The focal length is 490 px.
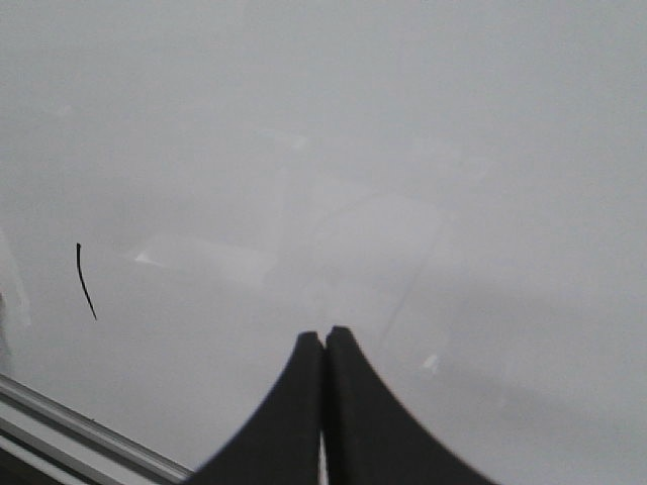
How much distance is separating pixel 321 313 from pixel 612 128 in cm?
16.1

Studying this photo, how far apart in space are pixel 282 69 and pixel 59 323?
0.266 metres

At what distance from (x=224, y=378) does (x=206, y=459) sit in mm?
86

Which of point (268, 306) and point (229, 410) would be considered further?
point (229, 410)

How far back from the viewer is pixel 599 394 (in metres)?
0.227

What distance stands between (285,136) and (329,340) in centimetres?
15.5

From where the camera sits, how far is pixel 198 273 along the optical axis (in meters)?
0.294

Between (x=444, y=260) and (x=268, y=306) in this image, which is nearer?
(x=444, y=260)

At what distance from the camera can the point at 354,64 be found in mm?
224

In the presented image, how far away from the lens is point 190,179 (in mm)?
273

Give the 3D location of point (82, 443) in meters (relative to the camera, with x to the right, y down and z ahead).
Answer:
(-0.216, 0.186, 0.441)

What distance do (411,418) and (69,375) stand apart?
1.284 feet

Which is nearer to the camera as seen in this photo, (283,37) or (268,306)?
(283,37)

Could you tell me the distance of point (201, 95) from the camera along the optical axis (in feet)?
0.834

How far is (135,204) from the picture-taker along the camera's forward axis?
0.294 m

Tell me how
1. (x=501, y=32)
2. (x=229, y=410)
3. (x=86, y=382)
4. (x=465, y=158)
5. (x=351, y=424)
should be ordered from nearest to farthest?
(x=351, y=424) < (x=501, y=32) < (x=465, y=158) < (x=229, y=410) < (x=86, y=382)

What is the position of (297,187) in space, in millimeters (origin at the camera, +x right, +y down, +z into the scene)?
(-15, -23, 250)

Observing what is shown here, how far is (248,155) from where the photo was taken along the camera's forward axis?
0.836 feet

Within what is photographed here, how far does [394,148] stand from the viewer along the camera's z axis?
0.227 meters

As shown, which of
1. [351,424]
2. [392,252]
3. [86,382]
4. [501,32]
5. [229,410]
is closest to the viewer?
[351,424]

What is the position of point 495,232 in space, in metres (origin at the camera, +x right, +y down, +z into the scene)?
(0.075, 0.000, 0.221)

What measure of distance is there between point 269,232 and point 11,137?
185 mm

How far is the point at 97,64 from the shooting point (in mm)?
273
